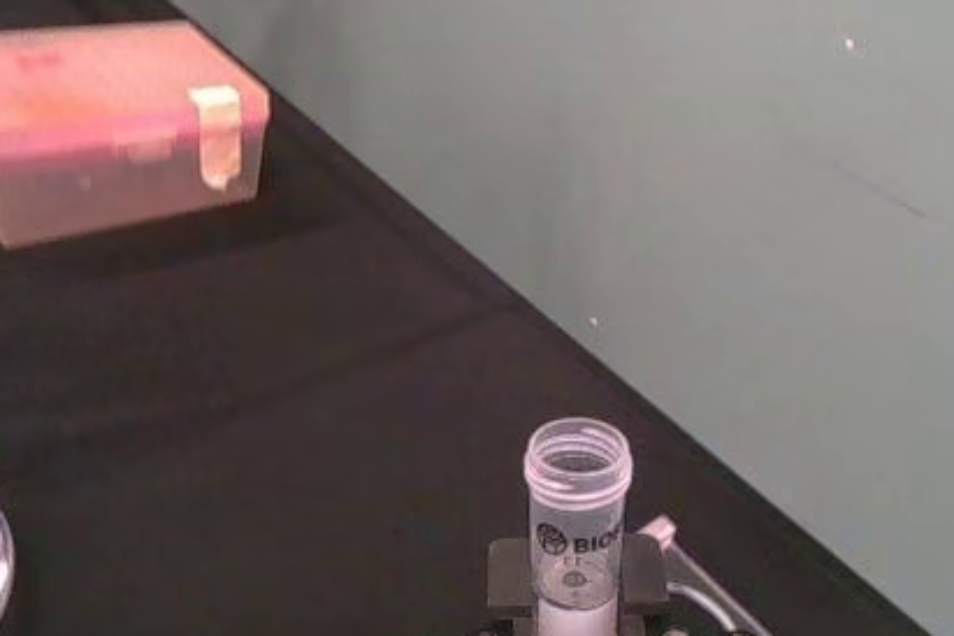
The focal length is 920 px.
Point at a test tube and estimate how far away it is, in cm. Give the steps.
Position in the image: (579, 620)
Edges: (535, 583), (618, 583)
Apparent span = 618 − 535 = 83 px
True span ≈ 1.3 cm
Distance from the camera = focal length × true span ÷ apparent span = 920 × 1.3 ÷ 83 = 14.4 cm
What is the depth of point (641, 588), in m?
0.15
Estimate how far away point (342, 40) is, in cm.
105.2
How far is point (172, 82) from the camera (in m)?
0.39
